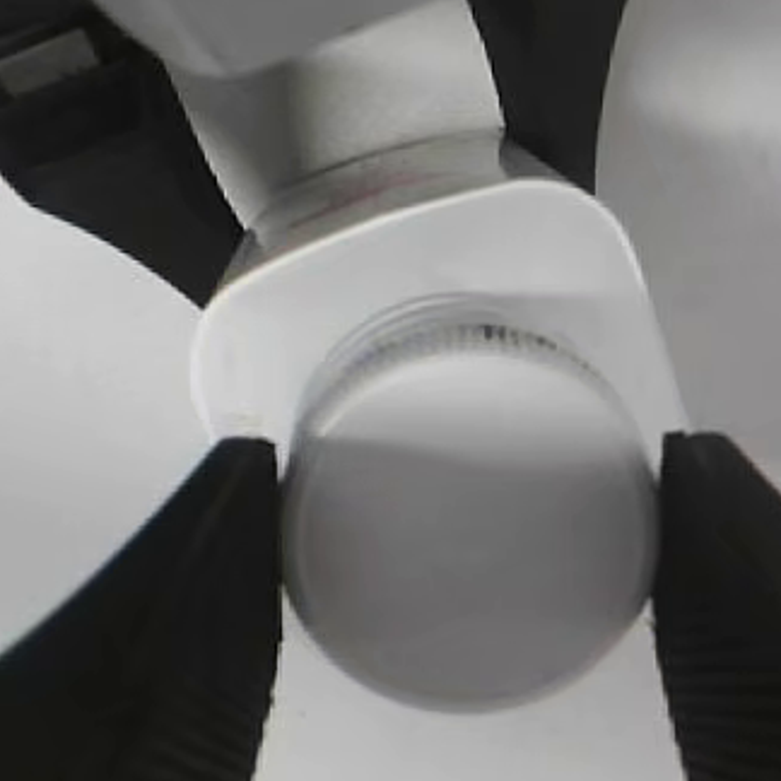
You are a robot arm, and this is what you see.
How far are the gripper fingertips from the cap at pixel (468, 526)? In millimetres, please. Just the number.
4
